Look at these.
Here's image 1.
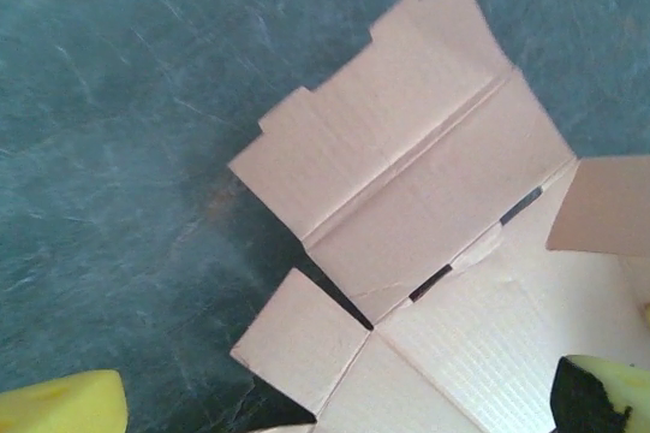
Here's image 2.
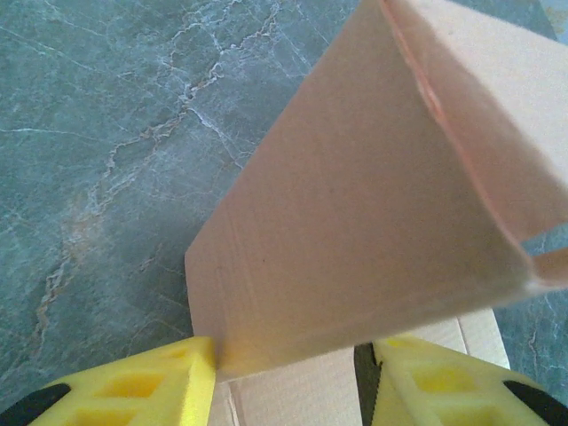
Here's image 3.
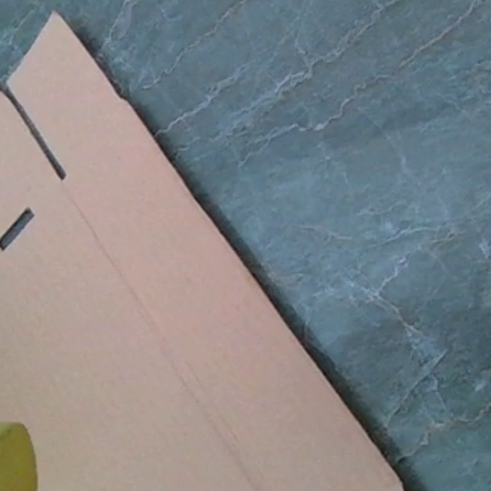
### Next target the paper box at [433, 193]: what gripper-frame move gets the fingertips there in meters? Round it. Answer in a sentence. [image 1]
For the jaws to reach the paper box at [433, 193], they need to travel 0.03 meters right, 0.00 meters up and 0.08 meters forward.

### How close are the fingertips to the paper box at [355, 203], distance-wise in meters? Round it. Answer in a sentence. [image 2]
The paper box at [355, 203] lies roughly 0.05 meters from the fingertips.

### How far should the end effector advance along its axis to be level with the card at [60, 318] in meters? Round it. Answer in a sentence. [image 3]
The along-axis distance from the fingertips to the card at [60, 318] works out to 0.10 meters.

